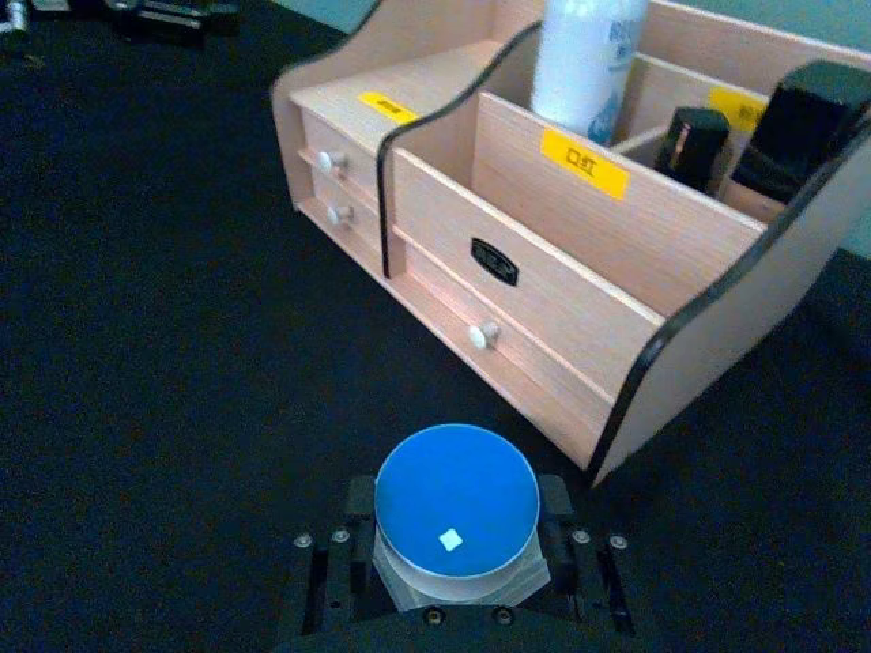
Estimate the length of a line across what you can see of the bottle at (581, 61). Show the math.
Physical span ≈ 4.2 cm
Edges: (539, 51), (628, 73)
Span in the image = sqrt((628 - 539)^2 + (73 - 51)^2) = 92 px
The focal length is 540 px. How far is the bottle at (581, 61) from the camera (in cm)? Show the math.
Depth = focal length * physical span / span in the image = 540 * 4.2 / 92 = 24.7 cm
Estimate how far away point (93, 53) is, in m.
0.599
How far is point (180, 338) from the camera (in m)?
0.297
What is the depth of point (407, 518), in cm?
15.0
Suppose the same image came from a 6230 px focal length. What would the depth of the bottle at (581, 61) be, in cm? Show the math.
Depth = focal length * physical span / span in the image = 6230 * 4.2 / 92 = 284.4 cm
